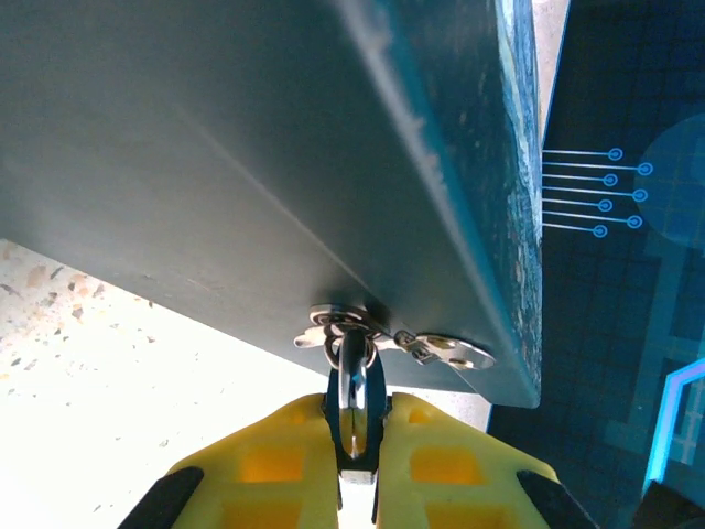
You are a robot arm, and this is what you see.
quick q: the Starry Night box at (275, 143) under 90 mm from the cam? yes
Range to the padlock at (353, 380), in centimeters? 7.6 cm
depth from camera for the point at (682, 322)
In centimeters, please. 55.6 cm
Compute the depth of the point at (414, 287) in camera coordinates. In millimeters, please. 68 mm
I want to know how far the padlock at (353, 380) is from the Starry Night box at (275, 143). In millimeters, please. 47 mm
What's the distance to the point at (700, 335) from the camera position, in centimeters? 54.6 cm
